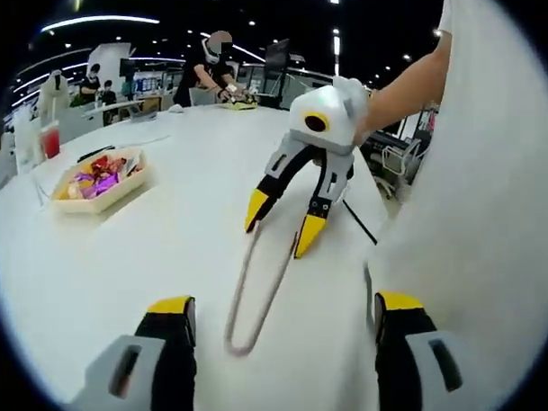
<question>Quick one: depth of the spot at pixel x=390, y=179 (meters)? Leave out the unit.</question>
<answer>2.503</answer>
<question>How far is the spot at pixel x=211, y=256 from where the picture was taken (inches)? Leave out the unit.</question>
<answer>6.9</answer>
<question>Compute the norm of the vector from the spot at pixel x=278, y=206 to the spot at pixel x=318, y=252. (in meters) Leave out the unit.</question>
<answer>0.094</answer>
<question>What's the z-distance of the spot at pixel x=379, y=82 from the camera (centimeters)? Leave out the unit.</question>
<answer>430.8</answer>
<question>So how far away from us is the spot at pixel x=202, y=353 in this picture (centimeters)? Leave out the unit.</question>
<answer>9.7</answer>
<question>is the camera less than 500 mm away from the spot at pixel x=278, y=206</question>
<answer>yes</answer>
